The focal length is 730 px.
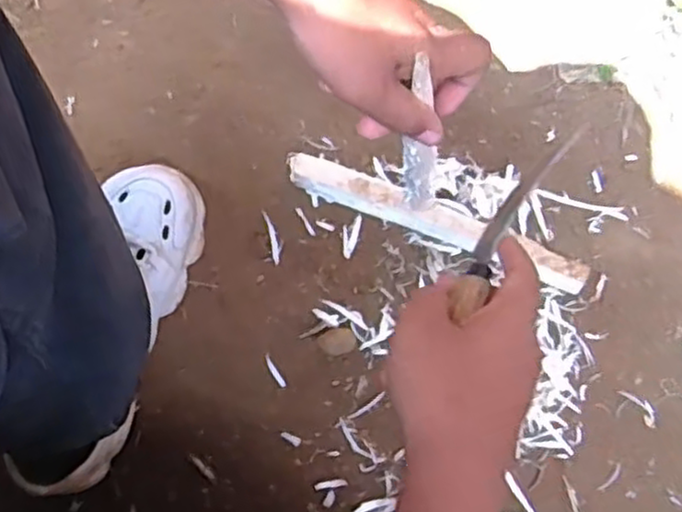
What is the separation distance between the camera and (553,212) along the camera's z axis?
0.68 meters

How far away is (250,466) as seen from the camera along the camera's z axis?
66.6 centimetres

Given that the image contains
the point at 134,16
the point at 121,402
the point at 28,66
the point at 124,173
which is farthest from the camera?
the point at 134,16

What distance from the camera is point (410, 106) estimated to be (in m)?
0.39

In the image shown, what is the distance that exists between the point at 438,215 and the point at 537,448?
0.723ft

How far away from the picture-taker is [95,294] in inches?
17.54

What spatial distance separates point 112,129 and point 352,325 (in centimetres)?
29.6

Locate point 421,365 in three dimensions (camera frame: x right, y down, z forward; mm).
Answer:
(38, 51, 343)

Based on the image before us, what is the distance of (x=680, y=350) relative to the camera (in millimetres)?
649

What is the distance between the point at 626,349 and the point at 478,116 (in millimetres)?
260

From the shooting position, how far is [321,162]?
2.134 ft

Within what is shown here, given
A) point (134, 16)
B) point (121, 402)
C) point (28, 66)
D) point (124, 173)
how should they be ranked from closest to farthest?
point (28, 66), point (121, 402), point (124, 173), point (134, 16)

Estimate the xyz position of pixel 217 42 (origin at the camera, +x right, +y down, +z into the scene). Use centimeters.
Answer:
(-12.0, -20.7, 70.8)

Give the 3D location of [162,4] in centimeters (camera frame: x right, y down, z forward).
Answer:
(-17.7, -25.0, 72.5)

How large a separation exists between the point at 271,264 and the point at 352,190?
0.323ft

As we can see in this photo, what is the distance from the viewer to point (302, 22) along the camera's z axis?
351mm

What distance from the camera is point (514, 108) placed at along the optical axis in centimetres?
73.9

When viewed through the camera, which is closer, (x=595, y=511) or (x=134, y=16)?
(x=595, y=511)

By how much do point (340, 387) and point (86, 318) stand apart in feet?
0.85

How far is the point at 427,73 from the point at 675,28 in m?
0.51

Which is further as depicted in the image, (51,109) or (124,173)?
(124,173)

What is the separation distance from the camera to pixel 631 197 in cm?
72.1
